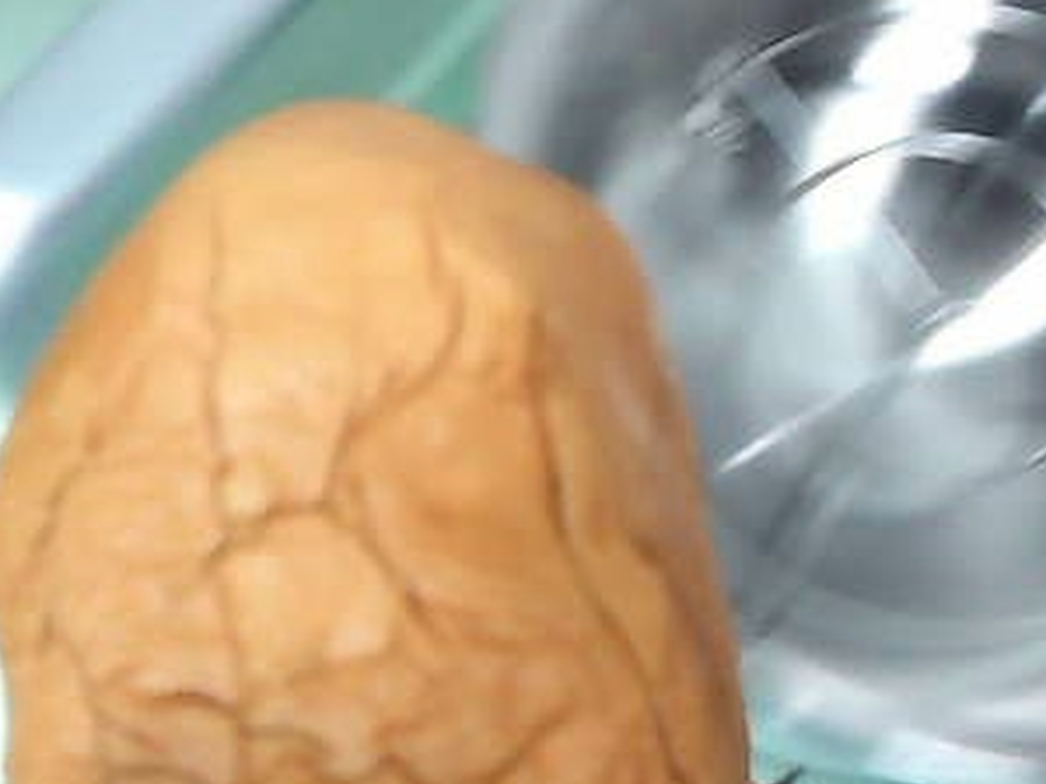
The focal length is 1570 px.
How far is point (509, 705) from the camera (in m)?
0.094
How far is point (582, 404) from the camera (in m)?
0.102
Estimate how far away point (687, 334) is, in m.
0.253
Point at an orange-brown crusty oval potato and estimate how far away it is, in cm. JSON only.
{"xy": [379, 743], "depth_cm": 9.2}
